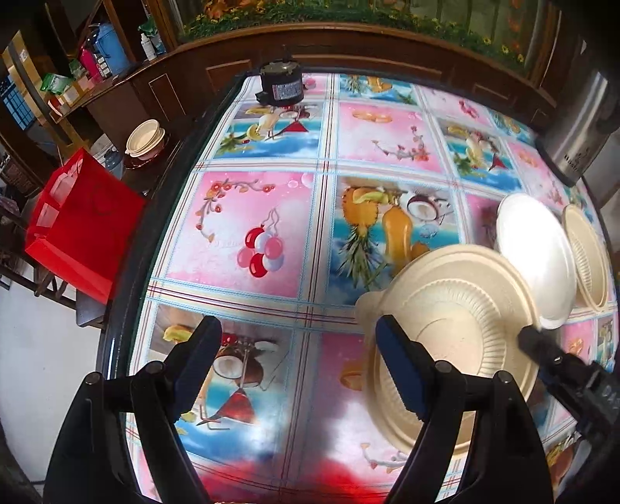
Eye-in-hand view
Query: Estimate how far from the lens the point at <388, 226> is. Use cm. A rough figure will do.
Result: approx. 20 centimetres
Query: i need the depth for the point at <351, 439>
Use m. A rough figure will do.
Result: approx. 0.13 metres
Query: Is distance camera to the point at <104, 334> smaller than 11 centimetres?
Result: nope
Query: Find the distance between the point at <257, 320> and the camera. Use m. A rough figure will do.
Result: approx. 0.17 metres
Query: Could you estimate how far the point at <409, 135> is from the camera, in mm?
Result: approx. 248 millimetres
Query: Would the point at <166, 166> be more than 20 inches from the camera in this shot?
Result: nope
